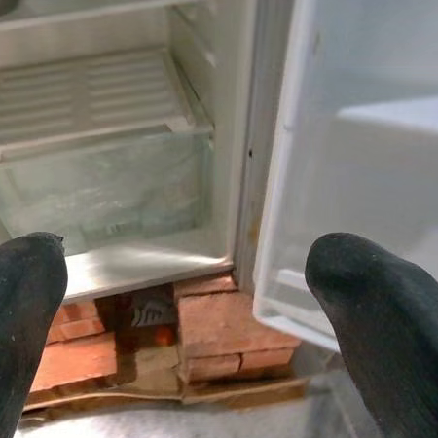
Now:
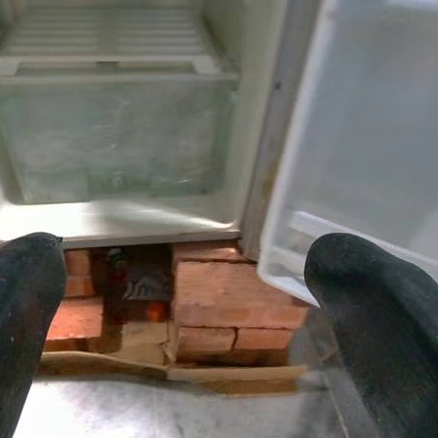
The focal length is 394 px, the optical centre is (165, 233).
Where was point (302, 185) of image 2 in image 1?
[283, 247]
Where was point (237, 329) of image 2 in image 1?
[241, 354]
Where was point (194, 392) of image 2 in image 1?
[209, 411]
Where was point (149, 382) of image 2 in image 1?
[166, 406]
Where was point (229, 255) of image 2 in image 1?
[225, 285]
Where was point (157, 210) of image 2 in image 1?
[152, 252]
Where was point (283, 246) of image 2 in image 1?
[273, 297]
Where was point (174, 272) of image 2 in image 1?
[177, 305]
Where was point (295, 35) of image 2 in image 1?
[261, 112]
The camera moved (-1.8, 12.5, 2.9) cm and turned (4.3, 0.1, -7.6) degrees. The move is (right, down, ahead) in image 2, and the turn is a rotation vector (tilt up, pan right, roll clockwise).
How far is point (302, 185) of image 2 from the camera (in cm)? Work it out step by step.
Match in image 1: (283, 247)
Lens distortion: small
Corrected for the turn = (283, 247) rotated by (-4.3, -0.1, 7.6) degrees = (278, 292)
Shift in y = 292 - 185 = 107 px
Pixels from centre = 292 - 233 = 59 px
Depth = (focal length × move down - pixels from centre × move ahead) / shift = (394 × 12.5 - 59 × 2.9) / 107 = (4925 - 171.1) / 107 = 4753.9 / 107 = 44.4 cm
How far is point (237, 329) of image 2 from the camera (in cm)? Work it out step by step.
Match in image 1: (241, 354)
Lens distortion: small
Corrected for the turn = (241, 354) rotated by (-4.3, -0.1, 7.6) degrees = (223, 396)
Shift in y = 396 - 329 = 67 px
Pixels from centre = 396 - 233 = 163 px
Depth = (focal length × move down - pixels from centre × move ahead) / shift = (394 × 12.5 - 163 × 2.9) / 67 = (4925 - 472.7) / 67 = 4452.3 / 67 = 66.5 cm
